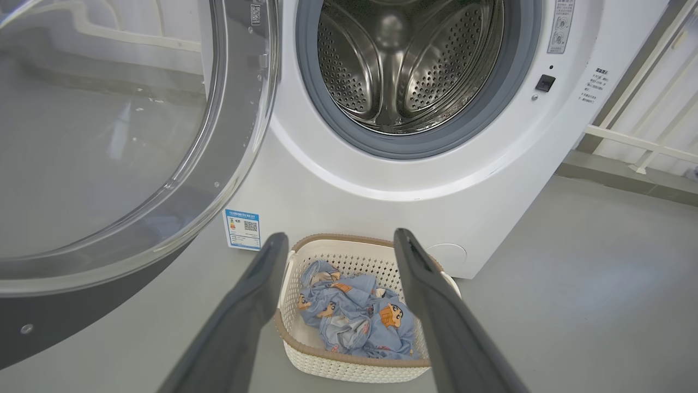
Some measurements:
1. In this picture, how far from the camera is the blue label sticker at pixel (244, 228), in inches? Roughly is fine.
21 in from the camera.
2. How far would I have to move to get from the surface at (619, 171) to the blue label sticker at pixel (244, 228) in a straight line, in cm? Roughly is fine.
Looks like 172 cm.
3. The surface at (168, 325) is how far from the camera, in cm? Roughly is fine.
I'd say 45 cm.
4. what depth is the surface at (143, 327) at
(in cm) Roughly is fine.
Somewhere near 44 cm.
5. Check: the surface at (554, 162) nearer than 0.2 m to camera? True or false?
False
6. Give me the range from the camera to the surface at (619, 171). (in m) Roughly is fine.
Roughly 1.26 m from the viewpoint.
